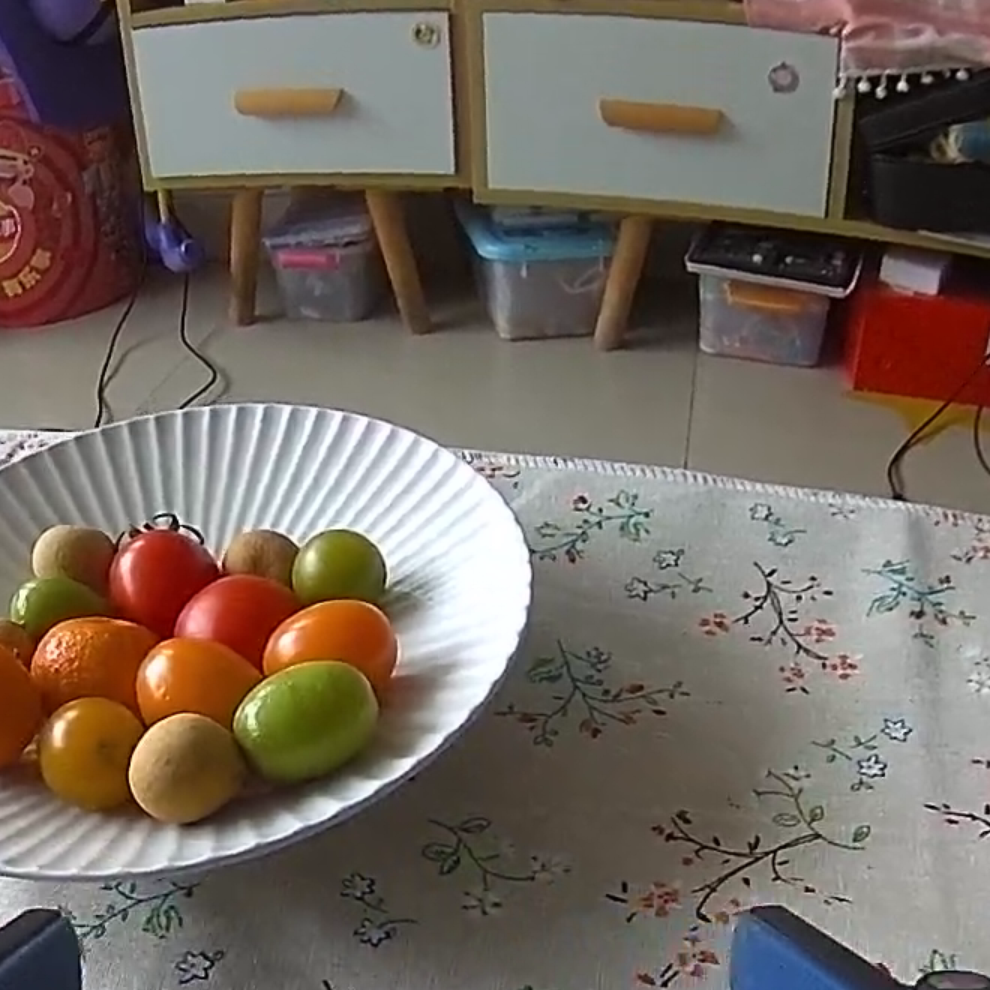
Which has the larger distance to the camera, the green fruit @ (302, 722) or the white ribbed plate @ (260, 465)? the white ribbed plate
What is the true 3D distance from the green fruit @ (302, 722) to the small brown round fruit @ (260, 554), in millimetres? 92 mm
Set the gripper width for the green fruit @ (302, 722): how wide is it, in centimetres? 3.3 cm
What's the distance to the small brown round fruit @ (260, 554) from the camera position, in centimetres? 33.4 cm
